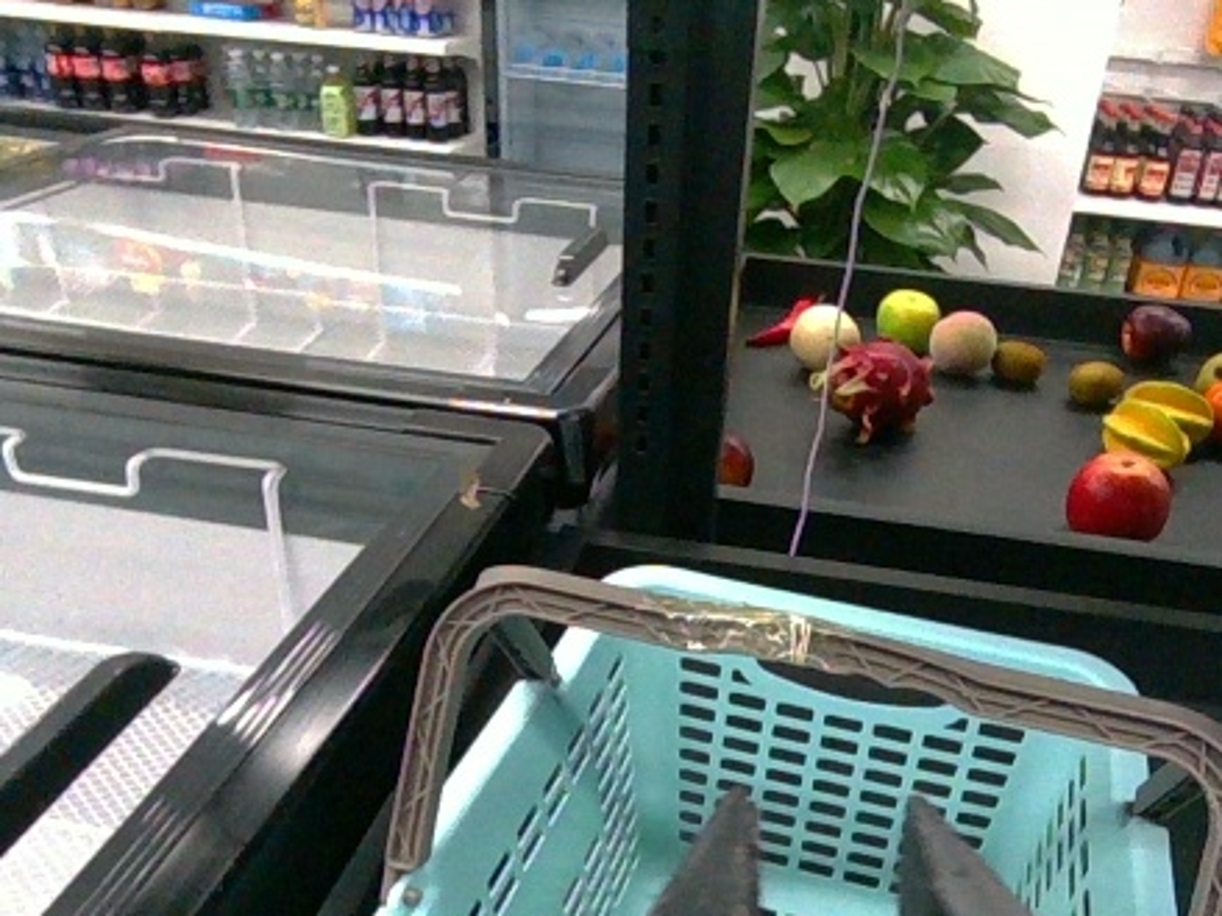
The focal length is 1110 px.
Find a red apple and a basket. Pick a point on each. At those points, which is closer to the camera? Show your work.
Red apple: at (1117, 496), depth ≈ 105.9 cm
Basket: at (566, 811), depth ≈ 55.3 cm
Compare the depths: 55.3 < 105.9
Closer: basket
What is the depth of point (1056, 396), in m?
1.377
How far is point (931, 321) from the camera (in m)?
1.419
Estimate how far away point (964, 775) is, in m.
0.640
